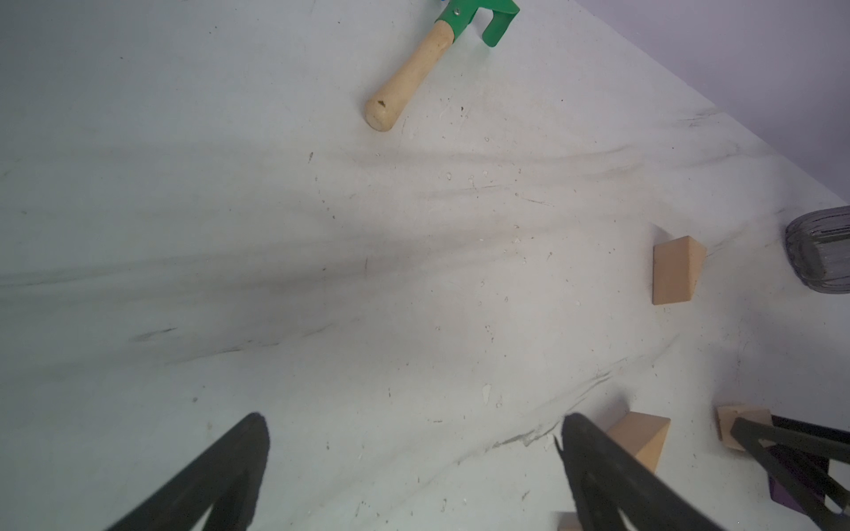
Operator: What is the remaining forward travel for the fingers to reach the wedge at pixel (x=640, y=439) (cm)? Answer in JSON.
Robot: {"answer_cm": 6.8}
Operator: What direction, left or right, puts the gripper in line with the wedge at pixel (x=640, y=439)? Answer in JSON.
Robot: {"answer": "right"}
Operator: Determine the vertical component, in the gripper camera image, of the wedge at pixel (x=640, y=439)'s offset from the gripper's pointing line. Answer in cm. Answer in JSON. Count up as positive.
Robot: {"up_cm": -10.5}
